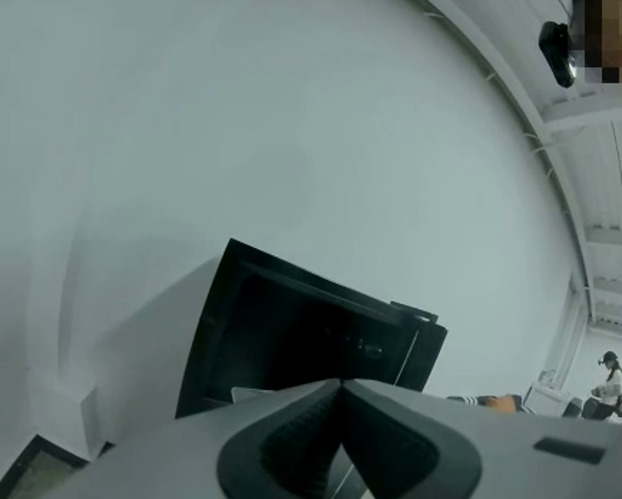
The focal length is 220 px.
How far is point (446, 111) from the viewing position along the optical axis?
900mm

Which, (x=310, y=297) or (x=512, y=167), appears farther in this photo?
(x=512, y=167)

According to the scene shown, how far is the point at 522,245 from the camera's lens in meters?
1.150

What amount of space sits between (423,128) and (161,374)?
1.407m

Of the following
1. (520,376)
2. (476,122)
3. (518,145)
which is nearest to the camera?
(476,122)

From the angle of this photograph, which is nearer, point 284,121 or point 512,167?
point 284,121

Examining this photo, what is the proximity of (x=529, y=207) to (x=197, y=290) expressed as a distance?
2125mm

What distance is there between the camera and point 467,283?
95.6cm

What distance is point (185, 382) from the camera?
0.253 meters

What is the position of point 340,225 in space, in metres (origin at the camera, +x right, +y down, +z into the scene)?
(0.101, -0.084, 0.751)

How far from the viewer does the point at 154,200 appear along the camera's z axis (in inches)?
23.14

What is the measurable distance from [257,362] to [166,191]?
0.561 meters

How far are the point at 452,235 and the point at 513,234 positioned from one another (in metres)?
0.712

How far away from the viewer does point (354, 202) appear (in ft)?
2.509

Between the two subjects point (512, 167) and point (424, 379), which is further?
point (512, 167)

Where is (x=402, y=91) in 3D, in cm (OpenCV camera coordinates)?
(37.8, -72.4, 82.2)

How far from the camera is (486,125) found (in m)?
1.002

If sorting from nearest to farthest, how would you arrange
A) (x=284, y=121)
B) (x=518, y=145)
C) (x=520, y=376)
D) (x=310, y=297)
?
(x=310, y=297) → (x=284, y=121) → (x=518, y=145) → (x=520, y=376)

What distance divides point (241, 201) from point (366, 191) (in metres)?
0.433

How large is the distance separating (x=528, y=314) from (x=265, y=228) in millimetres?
2132

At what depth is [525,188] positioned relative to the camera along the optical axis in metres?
1.147

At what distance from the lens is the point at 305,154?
714 mm

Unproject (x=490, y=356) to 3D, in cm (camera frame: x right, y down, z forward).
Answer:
(124.6, 72.2, 107.9)
